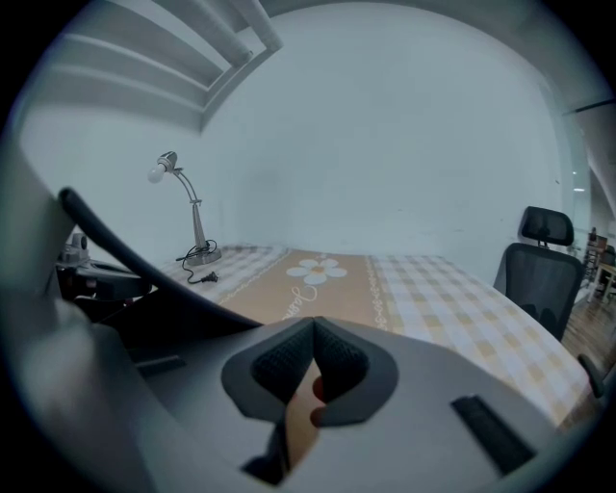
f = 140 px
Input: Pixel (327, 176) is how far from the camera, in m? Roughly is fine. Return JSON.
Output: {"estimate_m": 0.52}
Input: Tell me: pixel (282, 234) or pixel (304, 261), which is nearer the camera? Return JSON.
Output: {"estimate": "pixel (304, 261)"}
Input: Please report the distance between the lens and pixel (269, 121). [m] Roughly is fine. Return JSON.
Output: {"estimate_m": 0.52}
